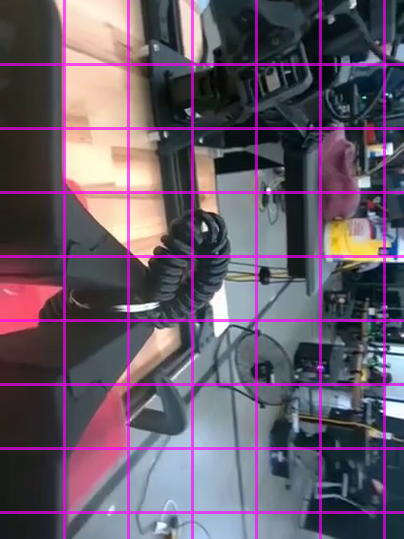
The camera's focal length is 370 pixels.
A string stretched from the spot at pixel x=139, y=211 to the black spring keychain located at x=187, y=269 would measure 373 millimetres.
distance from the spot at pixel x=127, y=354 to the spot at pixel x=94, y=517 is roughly 1897 millimetres
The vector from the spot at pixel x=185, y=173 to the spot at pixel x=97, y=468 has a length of 393 millimetres.
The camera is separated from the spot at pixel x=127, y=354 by 86 millimetres.
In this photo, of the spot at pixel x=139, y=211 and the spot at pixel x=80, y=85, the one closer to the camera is the spot at pixel x=80, y=85.
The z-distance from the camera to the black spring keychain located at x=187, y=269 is 107 millimetres.
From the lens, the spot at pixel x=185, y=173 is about 538 millimetres away.
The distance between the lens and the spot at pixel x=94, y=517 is 1582 millimetres.
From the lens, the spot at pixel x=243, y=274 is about 1159 millimetres away.
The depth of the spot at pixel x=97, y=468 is 316 millimetres.
